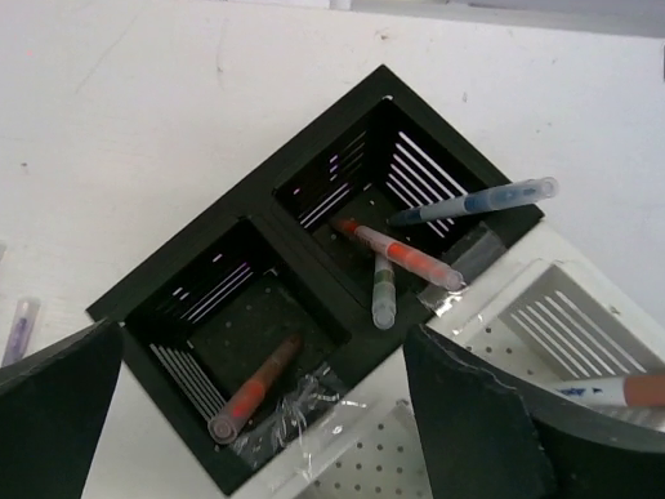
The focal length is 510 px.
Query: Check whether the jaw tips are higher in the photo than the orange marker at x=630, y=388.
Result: Yes
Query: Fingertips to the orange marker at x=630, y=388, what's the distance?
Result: 17.2 centimeters
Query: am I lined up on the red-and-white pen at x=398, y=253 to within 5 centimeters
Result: No
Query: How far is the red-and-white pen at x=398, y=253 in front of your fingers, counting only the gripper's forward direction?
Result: 7.5 centimeters
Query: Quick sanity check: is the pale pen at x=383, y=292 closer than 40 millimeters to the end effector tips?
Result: No
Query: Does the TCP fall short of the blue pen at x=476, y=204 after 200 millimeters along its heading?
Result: No
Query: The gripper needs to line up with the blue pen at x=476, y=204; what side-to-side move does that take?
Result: Right 9.3 centimeters
